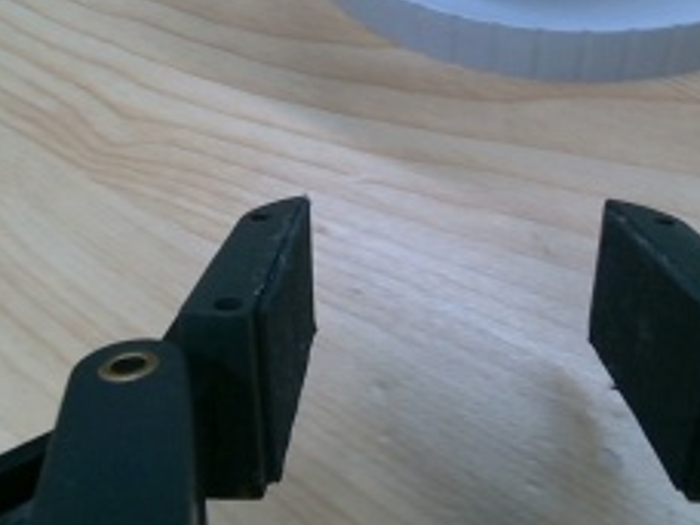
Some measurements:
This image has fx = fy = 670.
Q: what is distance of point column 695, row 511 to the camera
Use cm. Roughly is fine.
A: 10 cm
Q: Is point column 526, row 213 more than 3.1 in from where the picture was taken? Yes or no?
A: Yes
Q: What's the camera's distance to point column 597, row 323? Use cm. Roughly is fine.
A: 12 cm
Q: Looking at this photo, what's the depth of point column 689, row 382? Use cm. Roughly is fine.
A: 7 cm
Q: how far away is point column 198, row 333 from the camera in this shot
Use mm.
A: 74 mm
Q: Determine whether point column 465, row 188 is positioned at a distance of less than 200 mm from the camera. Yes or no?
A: Yes
